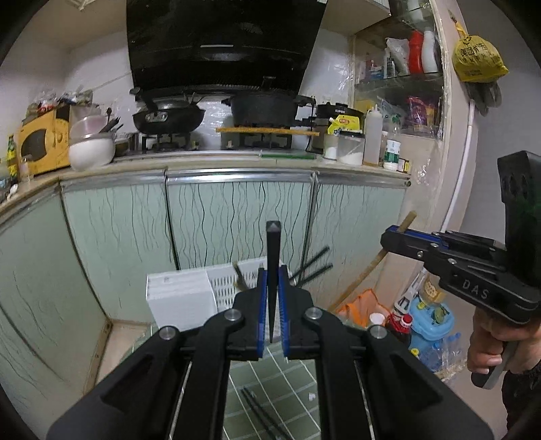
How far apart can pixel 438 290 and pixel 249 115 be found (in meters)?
1.081

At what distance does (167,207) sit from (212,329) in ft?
1.931

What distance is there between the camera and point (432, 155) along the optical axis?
0.557 meters

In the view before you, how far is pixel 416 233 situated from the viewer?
0.144 meters

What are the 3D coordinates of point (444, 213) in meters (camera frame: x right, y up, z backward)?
(0.683, 0.041, -0.605)

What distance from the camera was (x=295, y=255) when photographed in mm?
733

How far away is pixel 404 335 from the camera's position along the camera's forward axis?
569 mm

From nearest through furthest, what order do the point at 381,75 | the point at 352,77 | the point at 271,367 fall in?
the point at 271,367, the point at 381,75, the point at 352,77

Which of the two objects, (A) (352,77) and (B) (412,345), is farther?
(A) (352,77)

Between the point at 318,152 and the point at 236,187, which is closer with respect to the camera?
the point at 236,187

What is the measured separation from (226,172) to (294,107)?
0.444 meters

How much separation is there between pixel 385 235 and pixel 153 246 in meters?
0.671

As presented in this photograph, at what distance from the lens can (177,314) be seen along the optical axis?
27.8cm

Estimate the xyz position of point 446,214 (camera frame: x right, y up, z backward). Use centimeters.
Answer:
(70.0, 3.9, -60.6)

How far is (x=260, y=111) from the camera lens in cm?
71.7

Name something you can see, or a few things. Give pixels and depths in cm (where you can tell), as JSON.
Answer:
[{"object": "white caddy", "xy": [183, 298], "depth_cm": 27.4}, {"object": "wok", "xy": [168, 117], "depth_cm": 61.8}, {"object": "black chopstick", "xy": [272, 271]}]

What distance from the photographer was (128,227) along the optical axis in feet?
1.855

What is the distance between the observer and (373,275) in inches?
34.55
